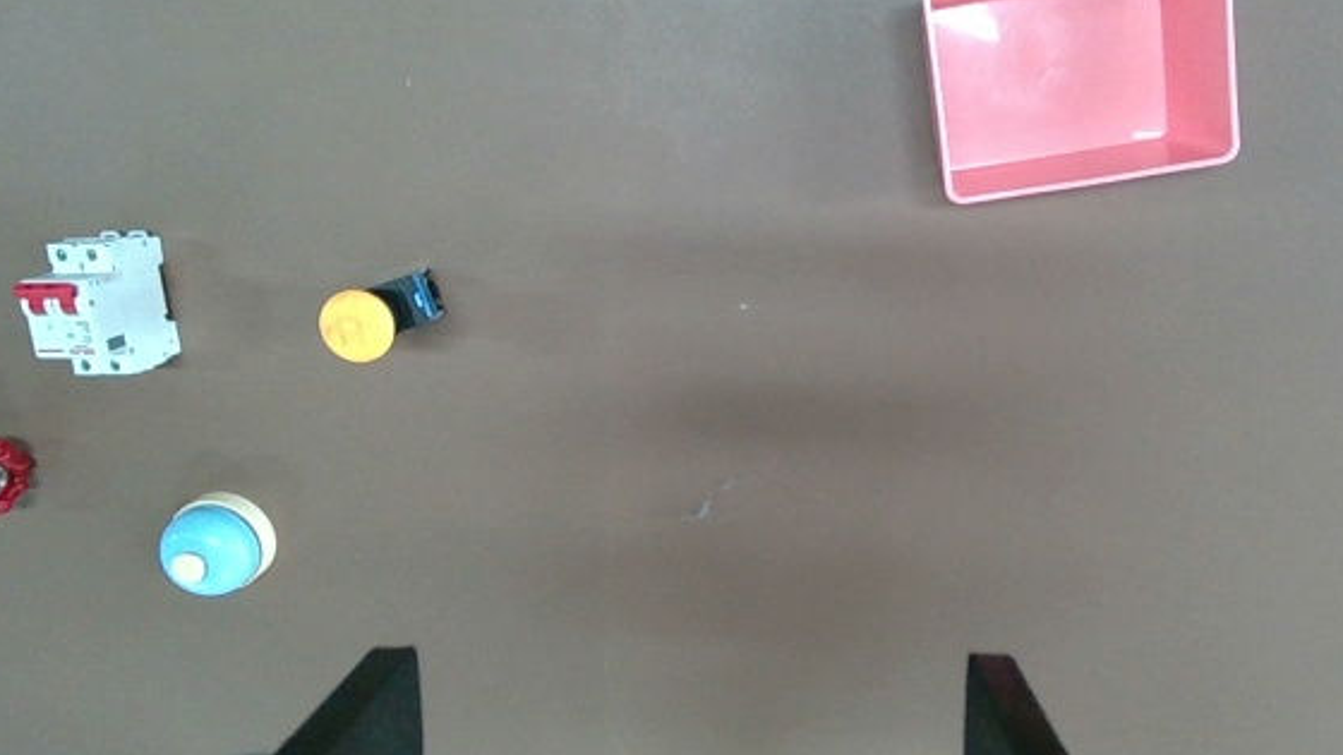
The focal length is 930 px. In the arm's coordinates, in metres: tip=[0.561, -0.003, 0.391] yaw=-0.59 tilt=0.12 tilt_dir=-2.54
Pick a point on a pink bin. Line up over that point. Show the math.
Pink bin: pixel (1085, 70)
Where the gripper would land: (768, 287)
Gap right in the picture ≈ 0.177 m
Gap up in the picture ≈ 0.121 m
Picture right, in the arm's axes = (cos(yaw), sin(yaw)) = (cos(-0.59), sin(-0.59)) = (0.831, -0.556)
Picture up, in the arm's axes = (-sin(yaw), cos(yaw)) = (0.556, 0.831)
Move = gap right × picture right + gap up × picture up = 0.177 × (0.831, -0.556) + 0.121 × (0.556, 0.831) = (0.214, 0.002) m
Target = tip + move = (0.561, -0.003) + (0.214, 0.002) = (0.775, -0.001) m
Distance to move = √(0.214² + 0.002²) = 0.214 m
Lined up to begin with (within 0.02 m)? 0.214 ≥ 0.02, so no
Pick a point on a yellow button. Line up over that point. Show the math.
Yellow button: pixel (356, 317)
Where the gripper would land: (768, 287)
Gap right in the picture ≈ -0.213 m
Gap up in the picture ≈ 0.000 m
Picture right, in the arm's axes = (cos(yaw), sin(yaw)) = (cos(-0.59), sin(-0.59)) = (0.831, -0.556)
Picture up, in the arm's axes = (-sin(yaw), cos(yaw)) = (0.556, 0.831)
Move = gap right × picture right + gap up × picture up = -0.213 × (0.831, -0.556) + 0.000 × (0.556, 0.831) = (-0.177, 0.118) m
Target = tip + move = (0.561, -0.003) + (-0.177, 0.118) = (0.384, 0.115) m
Distance to move = √((-0.177)² + 0.118²) = 0.213 m
Lined up to begin with (within 0.02 m)? 0.213 ≥ 0.02, so no
